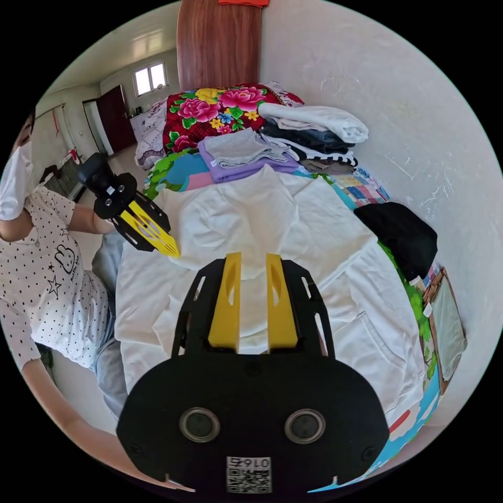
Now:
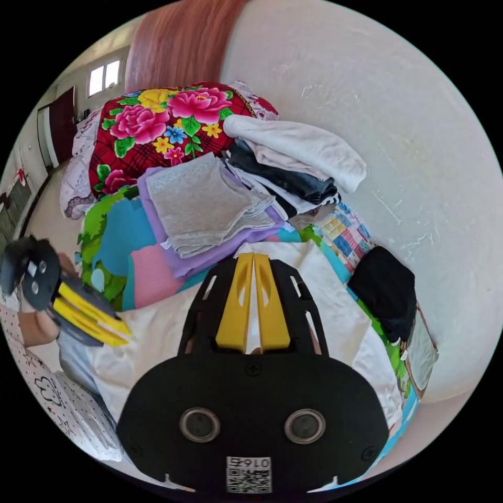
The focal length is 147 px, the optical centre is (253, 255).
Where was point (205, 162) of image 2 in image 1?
[245, 133]
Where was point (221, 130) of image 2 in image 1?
[258, 115]
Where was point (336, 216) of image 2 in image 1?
[354, 176]
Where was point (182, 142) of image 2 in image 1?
[230, 122]
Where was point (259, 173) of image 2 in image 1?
[281, 136]
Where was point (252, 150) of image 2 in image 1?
[276, 123]
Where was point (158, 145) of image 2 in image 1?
[213, 123]
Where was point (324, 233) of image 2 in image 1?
[337, 181]
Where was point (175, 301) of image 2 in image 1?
[212, 185]
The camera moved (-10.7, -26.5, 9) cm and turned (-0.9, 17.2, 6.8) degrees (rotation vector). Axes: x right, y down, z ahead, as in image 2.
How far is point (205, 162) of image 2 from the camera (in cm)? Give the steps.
Match in image 1: (245, 133)
Lens distortion: too large to triangulate
Estimated depth ≈ 41.2 cm
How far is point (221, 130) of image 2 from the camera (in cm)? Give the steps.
Match in image 1: (258, 115)
Lens distortion: too large to triangulate
Estimated depth ≈ 46.2 cm
